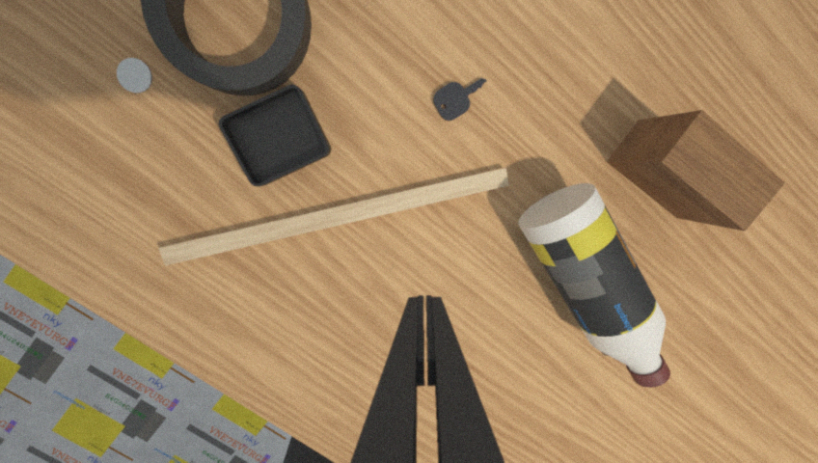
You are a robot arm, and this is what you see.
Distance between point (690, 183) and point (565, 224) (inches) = 3.6
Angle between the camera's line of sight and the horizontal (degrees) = 78
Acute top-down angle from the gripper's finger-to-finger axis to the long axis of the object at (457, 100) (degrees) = 30
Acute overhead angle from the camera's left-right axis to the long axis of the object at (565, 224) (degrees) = 57
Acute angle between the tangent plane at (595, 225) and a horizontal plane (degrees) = 15
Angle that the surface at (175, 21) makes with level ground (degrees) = 89
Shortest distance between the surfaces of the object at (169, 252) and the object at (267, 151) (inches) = 1.1
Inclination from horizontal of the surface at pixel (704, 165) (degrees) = 0
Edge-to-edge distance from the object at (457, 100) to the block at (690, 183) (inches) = 4.9
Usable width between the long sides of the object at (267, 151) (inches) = 2.0
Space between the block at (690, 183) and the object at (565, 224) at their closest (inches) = 1.4
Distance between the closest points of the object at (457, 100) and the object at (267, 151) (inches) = 3.5
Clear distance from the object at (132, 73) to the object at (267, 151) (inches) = 2.3
